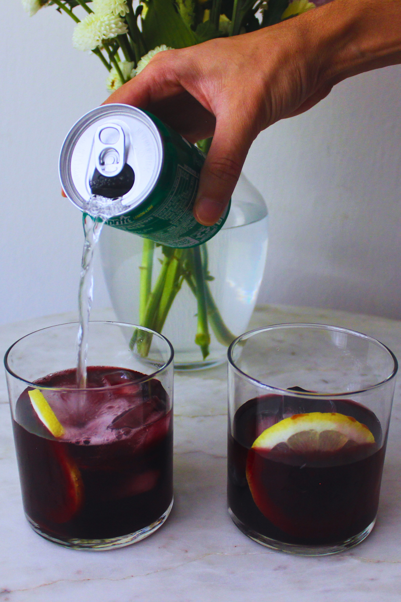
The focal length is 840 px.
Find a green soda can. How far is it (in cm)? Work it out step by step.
Pixel: (134, 175)
Endpoints: (72, 127), (213, 235)
Size in pixels = sqrt((213 - 72)^2 + (235 - 127)^2) = 178 px
Physical size: about 9.0 cm
Distance from the camera = focal length * physical size / size in pixels = 840 * 9.0 / 178 = 42.5 cm
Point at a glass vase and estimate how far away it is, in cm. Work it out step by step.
Pixel: (222, 280)
Endpoints: (121, 320), (266, 242)
Size in pixels = sqrt((266 - 121)^2 + (320 - 242)^2) = 165 px
Physical size: about 11.9 cm
Distance from the camera = focal length * physical size / size in pixels = 840 * 11.9 / 165 = 60.6 cm
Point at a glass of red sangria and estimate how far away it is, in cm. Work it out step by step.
Pixel: (307, 436)
Endpoints: (300, 553), (314, 324)
Size in pixels = sqrt((314 - 300)^2 + (553 - 324)^2) = 229 px
Physical size: about 11.4 cm
Distance from the camera = focal length * physical size / size in pixels = 840 * 11.4 / 229 = 41.8 cm
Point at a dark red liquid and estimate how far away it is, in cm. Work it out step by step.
Pixel: (97, 456)
Endpoints: (62, 538), (132, 371)
Size in pixels = sqrt((132 - 62)^2 + (538 - 371)^2) = 181 px
Physical size: about 9.0 cm
Distance from the camera = focal length * physical size / size in pixels = 840 * 9.0 / 181 = 41.8 cm
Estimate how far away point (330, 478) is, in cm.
40.3
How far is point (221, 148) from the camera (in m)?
0.465
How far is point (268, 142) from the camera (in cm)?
84.1
